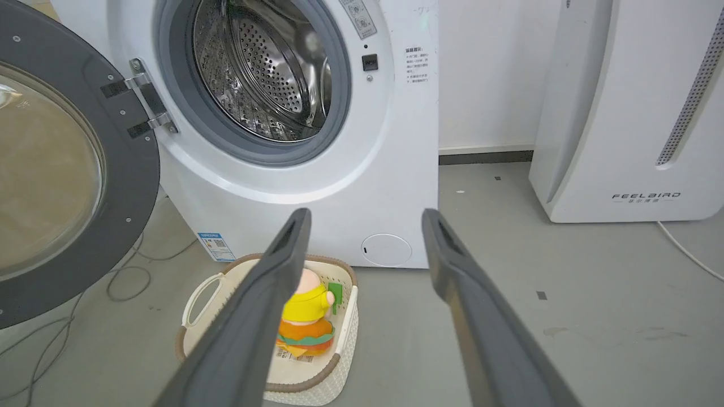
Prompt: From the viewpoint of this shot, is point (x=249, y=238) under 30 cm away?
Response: No.

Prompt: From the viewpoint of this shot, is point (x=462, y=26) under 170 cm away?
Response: Yes.

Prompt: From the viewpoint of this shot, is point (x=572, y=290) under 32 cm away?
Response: No.

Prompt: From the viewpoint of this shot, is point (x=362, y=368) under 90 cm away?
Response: Yes.

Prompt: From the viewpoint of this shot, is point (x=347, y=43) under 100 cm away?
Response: Yes.

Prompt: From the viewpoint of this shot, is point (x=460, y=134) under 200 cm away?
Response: Yes.

